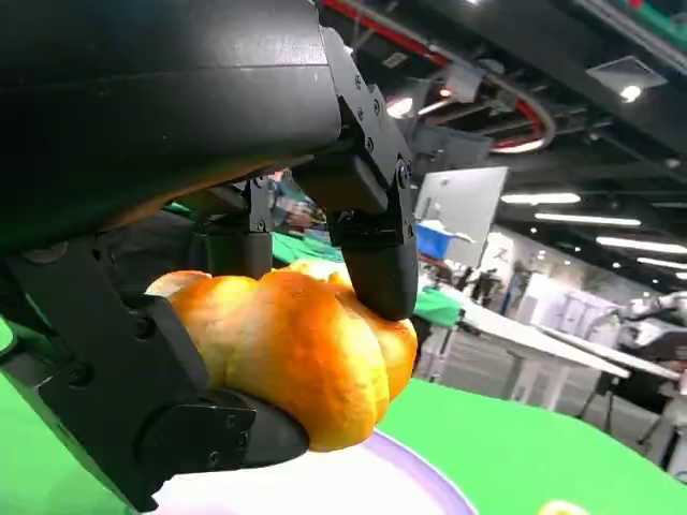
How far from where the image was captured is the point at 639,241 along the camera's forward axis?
5663 millimetres

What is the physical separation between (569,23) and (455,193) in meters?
3.01

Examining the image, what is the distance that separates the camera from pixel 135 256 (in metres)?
0.86

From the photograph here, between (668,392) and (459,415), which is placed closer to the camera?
(459,415)

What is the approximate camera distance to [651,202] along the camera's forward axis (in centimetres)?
555.2

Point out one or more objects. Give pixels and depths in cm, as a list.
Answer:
- plate (429, 483): 27.7 cm

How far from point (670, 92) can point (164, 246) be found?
457.2 cm

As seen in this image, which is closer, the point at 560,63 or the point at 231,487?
the point at 231,487

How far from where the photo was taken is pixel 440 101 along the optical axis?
17.675 feet

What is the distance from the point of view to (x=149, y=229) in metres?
0.86

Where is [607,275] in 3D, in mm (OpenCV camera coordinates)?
(3659, 228, 5957)

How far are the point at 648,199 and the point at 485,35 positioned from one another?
3.54 m

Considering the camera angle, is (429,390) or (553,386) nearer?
(429,390)

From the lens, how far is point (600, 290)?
19.602 feet

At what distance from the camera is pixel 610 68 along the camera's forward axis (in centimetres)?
351.4

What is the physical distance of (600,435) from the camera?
2.046ft

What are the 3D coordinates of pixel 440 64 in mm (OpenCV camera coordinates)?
(994, -2124, 4577)

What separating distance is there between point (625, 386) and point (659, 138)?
2.54m
